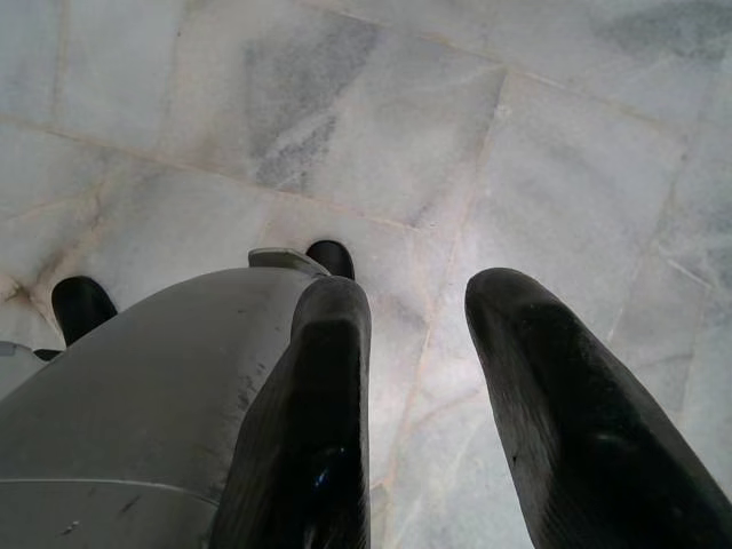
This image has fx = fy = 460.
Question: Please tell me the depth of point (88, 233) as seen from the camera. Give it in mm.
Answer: 621mm

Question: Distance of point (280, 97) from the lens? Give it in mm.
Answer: 617mm

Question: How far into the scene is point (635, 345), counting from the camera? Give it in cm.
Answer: 66.4cm

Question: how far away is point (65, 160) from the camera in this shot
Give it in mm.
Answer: 614mm

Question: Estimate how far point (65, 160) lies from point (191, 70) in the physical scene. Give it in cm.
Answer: 20.7cm

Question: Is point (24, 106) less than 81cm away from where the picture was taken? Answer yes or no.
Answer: yes

